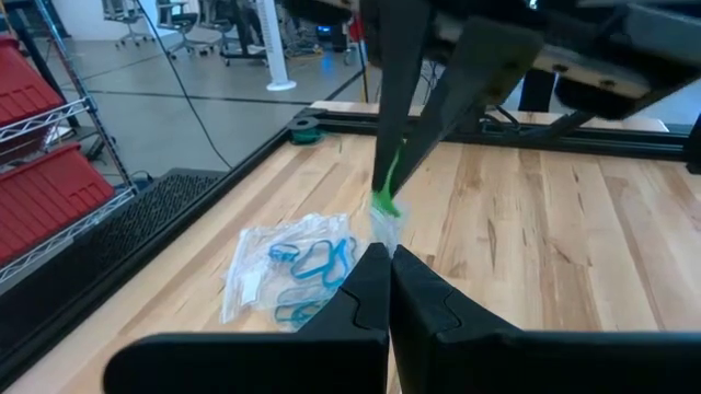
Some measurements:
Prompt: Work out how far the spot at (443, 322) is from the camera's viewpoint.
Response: 0.06 m

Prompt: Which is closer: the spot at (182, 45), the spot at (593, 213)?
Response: The spot at (593, 213)

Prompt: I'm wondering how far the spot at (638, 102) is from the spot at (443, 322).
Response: 0.16 m

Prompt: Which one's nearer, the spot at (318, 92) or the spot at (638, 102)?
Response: The spot at (638, 102)

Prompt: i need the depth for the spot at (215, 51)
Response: 4.58 m

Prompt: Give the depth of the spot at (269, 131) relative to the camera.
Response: 2.61 m

